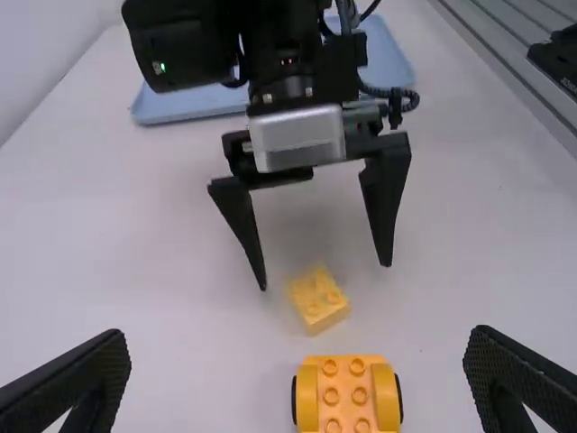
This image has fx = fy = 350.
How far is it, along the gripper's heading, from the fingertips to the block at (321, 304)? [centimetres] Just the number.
12.3

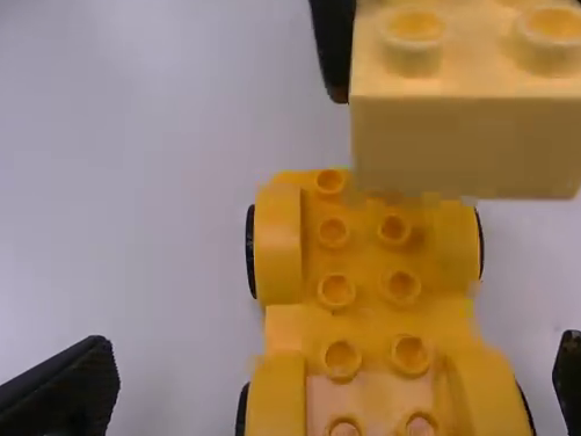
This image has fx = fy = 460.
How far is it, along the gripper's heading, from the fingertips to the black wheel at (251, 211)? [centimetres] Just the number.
3.5

